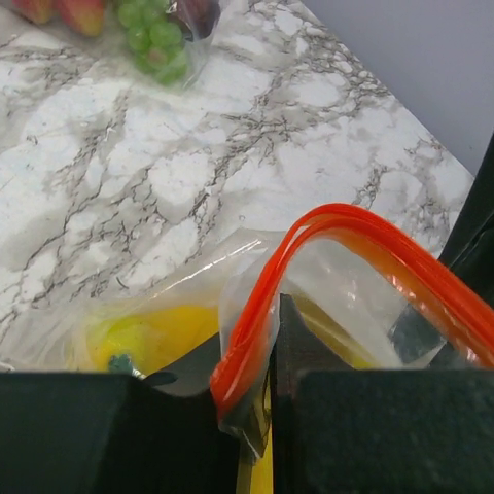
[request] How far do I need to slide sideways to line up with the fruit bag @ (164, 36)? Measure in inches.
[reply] Roughly 3.9 in to the left.
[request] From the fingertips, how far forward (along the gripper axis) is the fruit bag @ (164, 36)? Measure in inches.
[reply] 11.3 in.
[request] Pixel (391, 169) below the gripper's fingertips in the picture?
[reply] No.
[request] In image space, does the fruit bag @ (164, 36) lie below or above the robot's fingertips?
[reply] In the photo, the fruit bag @ (164, 36) is above the robot's fingertips.
